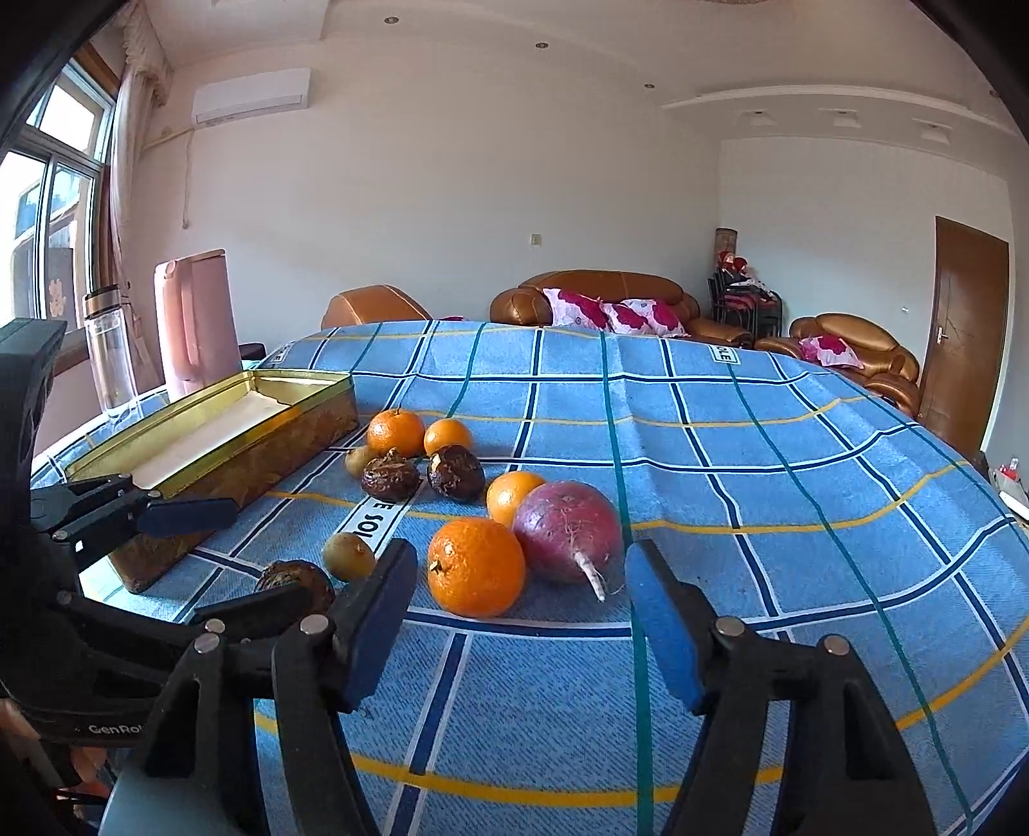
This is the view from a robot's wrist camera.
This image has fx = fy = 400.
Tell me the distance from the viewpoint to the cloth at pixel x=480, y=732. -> 11.5 centimetres
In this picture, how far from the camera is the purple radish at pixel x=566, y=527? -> 16.9 centimetres
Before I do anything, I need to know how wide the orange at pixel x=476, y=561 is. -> 4.1 centimetres
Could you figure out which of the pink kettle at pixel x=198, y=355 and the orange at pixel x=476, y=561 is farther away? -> the pink kettle
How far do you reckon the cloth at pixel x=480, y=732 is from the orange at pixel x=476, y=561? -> 6.9 centimetres
